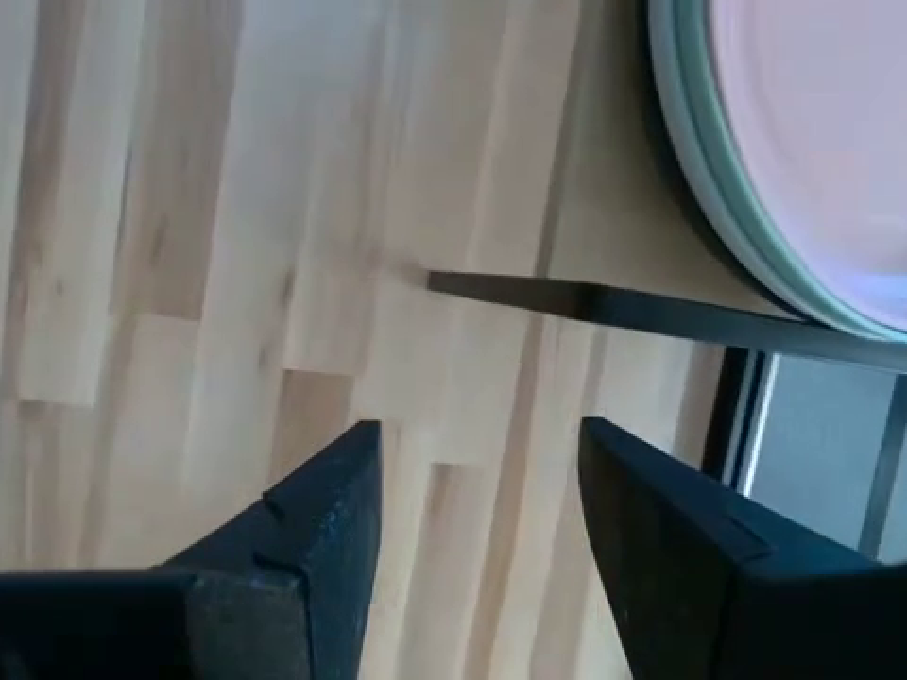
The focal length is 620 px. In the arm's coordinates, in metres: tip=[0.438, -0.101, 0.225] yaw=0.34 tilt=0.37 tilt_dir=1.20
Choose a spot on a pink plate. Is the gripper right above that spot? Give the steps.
Pink plate: pixel (872, 84)
Going straight down, the gripper lands at: (341, 341)
Error right in the image ≈ 0.134 m
Error up in the image ≈ 0.089 m
Image right, in the arm's axes = (cos(yaw), sin(yaw)) = (cos(0.34), sin(0.34)) = (0.943, 0.333)
Image up, in the arm's axes = (-sin(yaw), cos(yaw)) = (-0.333, 0.943)
Move = error right × image right + error up × image up = 0.134 × (0.943, 0.333) + 0.089 × (-0.333, 0.943) = (0.097, 0.129) m
New position = tip + move = (0.438, -0.101) + (0.097, 0.129) = (0.535, 0.028) m
Distance to move = √(0.097² + 0.129²) = 0.161 m
Lined up (within 0.02 m)? 0.161 ≥ 0.02, so no
